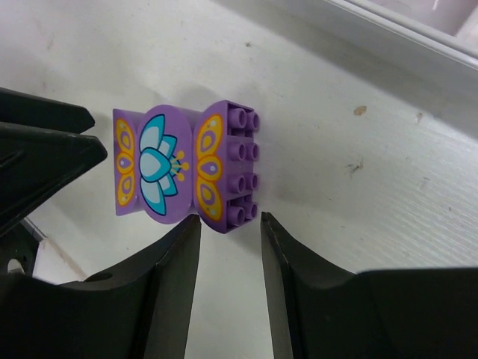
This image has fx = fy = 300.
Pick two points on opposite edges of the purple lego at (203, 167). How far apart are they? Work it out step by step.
True size: about 8.1 cm
Edge pixels: (115, 169), (253, 166)
Size in pixels = sqrt((253 - 115)^2 + (169 - 166)^2) = 138 px
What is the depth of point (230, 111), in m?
0.137
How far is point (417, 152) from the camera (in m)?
0.128
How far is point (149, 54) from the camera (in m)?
0.193
